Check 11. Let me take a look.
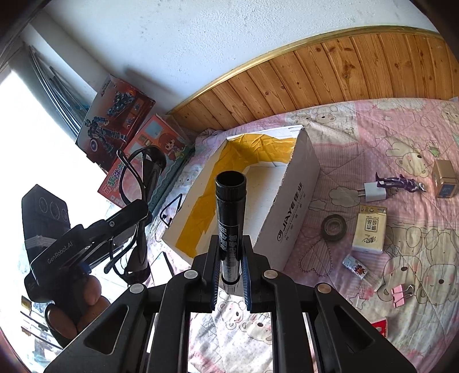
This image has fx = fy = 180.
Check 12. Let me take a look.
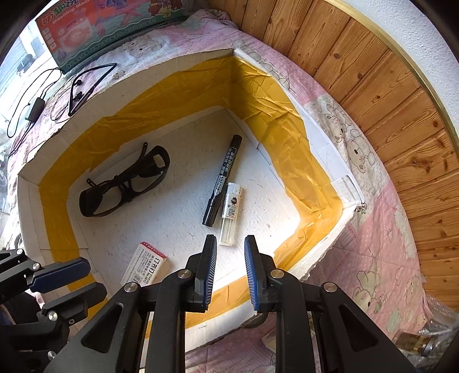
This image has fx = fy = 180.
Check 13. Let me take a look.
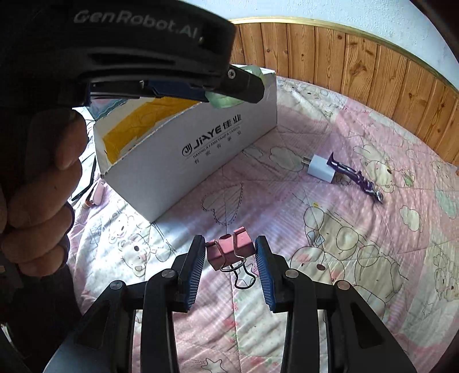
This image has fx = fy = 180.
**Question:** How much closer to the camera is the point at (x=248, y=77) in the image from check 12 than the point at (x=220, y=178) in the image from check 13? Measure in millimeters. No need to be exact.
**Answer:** 107 millimeters

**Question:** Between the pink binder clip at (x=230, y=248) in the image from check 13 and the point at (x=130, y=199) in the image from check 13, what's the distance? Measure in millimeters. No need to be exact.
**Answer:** 151 millimeters

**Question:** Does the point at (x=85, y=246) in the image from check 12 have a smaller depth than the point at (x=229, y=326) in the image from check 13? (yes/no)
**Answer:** no

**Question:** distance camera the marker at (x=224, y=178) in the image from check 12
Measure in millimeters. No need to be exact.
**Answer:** 224 millimeters

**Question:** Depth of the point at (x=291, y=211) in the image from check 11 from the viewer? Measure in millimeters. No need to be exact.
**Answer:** 265 millimeters

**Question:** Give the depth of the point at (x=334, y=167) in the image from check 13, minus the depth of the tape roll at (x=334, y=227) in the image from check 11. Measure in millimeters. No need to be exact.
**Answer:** -37 millimeters

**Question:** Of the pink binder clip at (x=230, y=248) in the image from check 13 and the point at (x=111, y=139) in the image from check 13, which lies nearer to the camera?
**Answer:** the pink binder clip at (x=230, y=248) in the image from check 13

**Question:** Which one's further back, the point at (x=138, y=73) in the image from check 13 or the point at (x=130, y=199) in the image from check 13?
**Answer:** the point at (x=130, y=199) in the image from check 13

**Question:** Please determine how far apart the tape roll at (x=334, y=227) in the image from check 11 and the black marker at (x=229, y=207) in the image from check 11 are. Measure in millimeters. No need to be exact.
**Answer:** 266 millimeters

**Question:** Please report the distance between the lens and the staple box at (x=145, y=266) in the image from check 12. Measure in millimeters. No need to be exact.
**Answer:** 184 millimeters

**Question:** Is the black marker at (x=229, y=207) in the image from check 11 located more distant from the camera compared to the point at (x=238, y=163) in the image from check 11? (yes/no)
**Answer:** no

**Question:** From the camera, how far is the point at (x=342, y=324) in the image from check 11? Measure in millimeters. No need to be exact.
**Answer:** 46 millimeters

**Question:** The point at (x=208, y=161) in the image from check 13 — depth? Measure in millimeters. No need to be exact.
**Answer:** 258 millimeters

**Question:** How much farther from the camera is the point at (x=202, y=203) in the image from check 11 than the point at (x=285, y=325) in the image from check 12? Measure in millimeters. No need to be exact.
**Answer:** 376 millimeters

